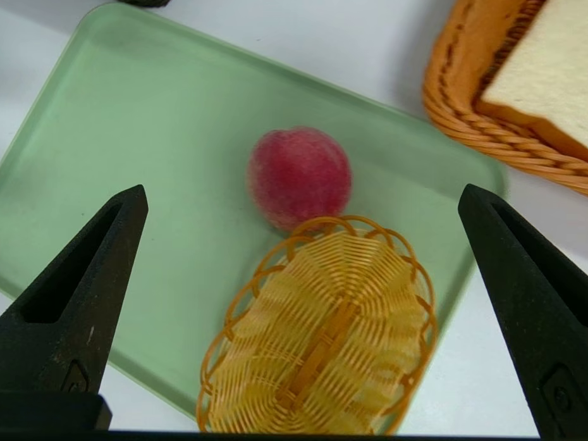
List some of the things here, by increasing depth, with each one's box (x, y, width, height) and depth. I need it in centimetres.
red peach: [247, 127, 105, 104], 24.6 cm
yellow wicker basket: [197, 216, 239, 218], 28.0 cm

